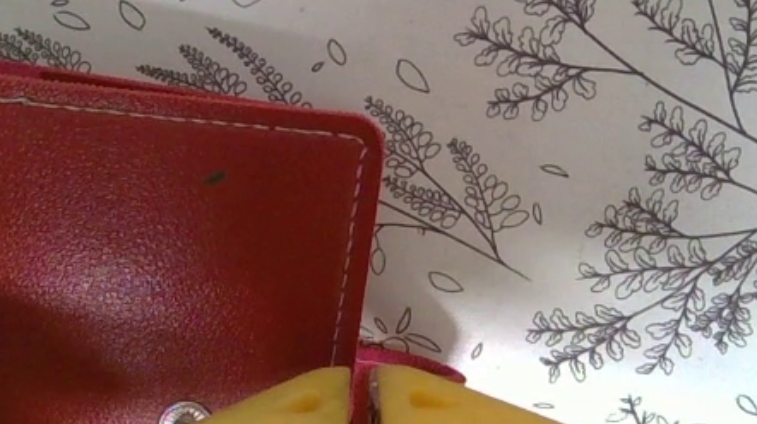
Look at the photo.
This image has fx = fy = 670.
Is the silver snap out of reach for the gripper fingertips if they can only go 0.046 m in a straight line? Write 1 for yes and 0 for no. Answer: 0
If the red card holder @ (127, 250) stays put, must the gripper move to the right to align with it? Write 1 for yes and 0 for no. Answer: 0
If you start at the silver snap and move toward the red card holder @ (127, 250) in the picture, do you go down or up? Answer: up
